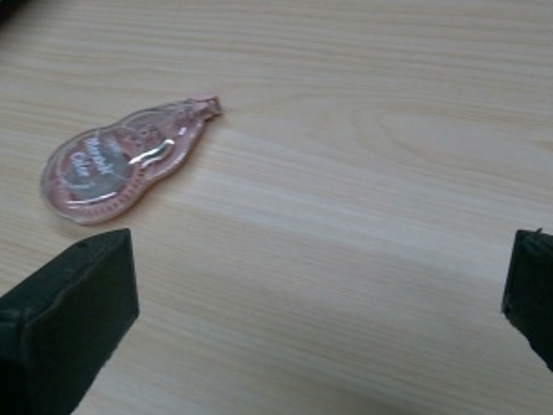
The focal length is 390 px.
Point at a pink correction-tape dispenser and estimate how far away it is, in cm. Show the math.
Pixel: (110, 162)
Opposite edges: (44, 197), (200, 134)
Size in pixels = √((200 − 44)² + (197 − 134)²) = 168 px
Physical size ≈ 7.6 cm
Depth = focal length × physical size / size in pixels = 390 × 7.6 / 168 = 17.6 cm
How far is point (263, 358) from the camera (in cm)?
14.5
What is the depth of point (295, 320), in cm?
15.0
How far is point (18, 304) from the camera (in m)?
0.058
